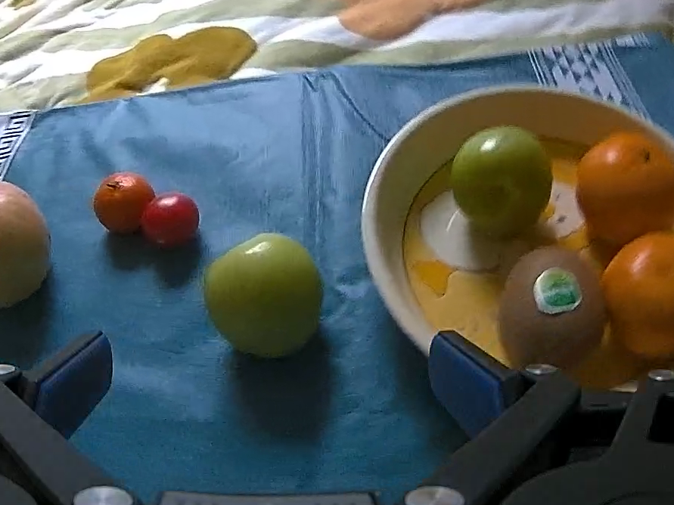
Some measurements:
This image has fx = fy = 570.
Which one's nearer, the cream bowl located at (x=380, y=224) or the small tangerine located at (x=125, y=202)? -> It looks like the cream bowl is nearer.
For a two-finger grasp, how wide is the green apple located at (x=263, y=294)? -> Around 0.052 m across.
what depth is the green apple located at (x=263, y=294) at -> The camera is 0.236 m from the green apple located at (x=263, y=294).
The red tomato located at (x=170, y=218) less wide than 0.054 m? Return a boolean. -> True
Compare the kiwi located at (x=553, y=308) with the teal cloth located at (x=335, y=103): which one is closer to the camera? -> That would be the kiwi.
